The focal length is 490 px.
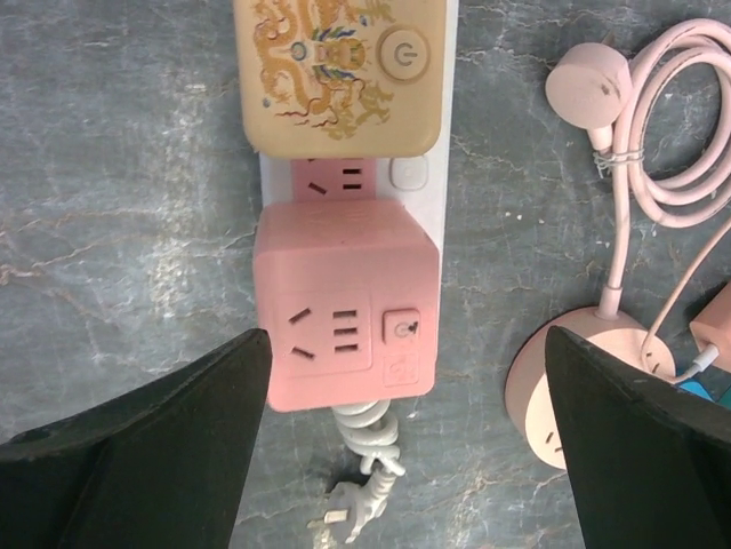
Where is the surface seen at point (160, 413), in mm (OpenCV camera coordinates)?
(-35, 24, 88)

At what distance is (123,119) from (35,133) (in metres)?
0.033

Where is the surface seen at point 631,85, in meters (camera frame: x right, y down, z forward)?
(0.118, -0.084, 0.208)

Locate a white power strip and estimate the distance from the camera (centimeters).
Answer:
(423,183), 20.9 centimeters

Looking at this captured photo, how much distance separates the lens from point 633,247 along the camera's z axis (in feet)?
0.906

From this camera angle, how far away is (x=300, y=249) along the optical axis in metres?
0.153

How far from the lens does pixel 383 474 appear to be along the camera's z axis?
0.296 meters

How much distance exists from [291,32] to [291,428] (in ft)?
0.709

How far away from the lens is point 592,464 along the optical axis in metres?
0.105

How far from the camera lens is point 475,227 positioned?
25.5cm

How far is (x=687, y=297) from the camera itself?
29.7 centimetres

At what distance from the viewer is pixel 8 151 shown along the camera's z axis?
0.211 m

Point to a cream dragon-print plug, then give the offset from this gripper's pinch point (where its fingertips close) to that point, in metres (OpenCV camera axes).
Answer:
(343, 69), offset (-0.018, -0.074, -0.015)

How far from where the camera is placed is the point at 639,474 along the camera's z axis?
0.084 meters

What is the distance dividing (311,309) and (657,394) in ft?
0.335

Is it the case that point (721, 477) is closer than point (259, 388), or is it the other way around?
point (721, 477)

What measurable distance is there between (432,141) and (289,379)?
9.0 cm

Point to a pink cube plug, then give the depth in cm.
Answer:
(345, 300), 16.0 cm

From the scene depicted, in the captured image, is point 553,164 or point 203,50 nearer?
point 203,50
